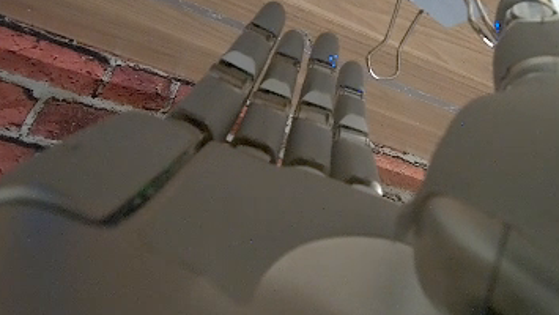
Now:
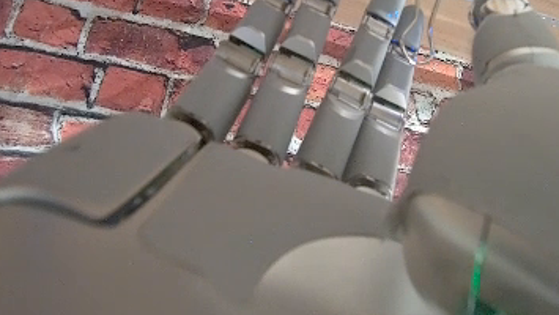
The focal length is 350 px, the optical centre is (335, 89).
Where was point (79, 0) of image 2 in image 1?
[35, 80]
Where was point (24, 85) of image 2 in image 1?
out of view
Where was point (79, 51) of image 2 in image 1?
[22, 133]
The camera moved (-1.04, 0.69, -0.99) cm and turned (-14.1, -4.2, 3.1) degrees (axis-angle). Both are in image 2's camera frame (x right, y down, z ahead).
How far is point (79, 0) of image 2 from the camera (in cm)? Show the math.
In image 1: (35, 80)
Lens distortion: small, but non-square pixels can throw off triangulation
Depth ~ 50.8 cm
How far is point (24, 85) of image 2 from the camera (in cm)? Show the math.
In image 1: out of view, so can't triangulate
Depth ~ 47.8 cm
